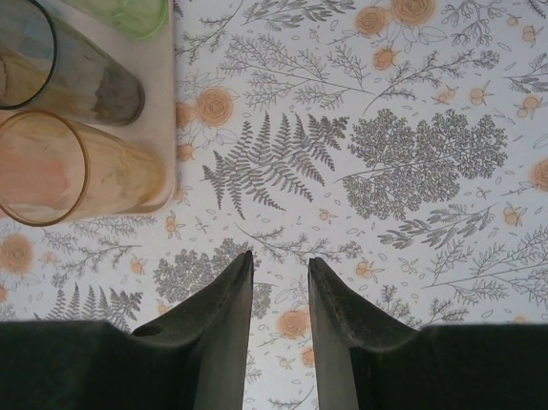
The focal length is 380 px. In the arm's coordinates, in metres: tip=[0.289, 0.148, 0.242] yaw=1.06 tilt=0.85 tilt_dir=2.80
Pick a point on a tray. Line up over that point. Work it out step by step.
Tray: pixel (168, 103)
Where the gripper would land: (327, 227)
Offset right in the image ≈ -0.165 m
Offset up in the image ≈ 0.129 m
Image right, in the arm's axes = (cos(yaw), sin(yaw)) = (cos(1.06), sin(1.06)) = (0.489, 0.872)
Image up, in the arm's axes = (-sin(yaw), cos(yaw)) = (-0.872, 0.489)
Move = offset right × image right + offset up × image up = -0.165 × (0.489, 0.872) + 0.129 × (-0.872, 0.489) = (-0.193, -0.081) m
New position = tip + move = (0.289, 0.148) + (-0.193, -0.081) = (0.096, 0.067) m
Distance to move = √((-0.193)² + (-0.081)²) = 0.209 m
Already lined up (within 0.02 m)? 0.209 ≥ 0.02, so no
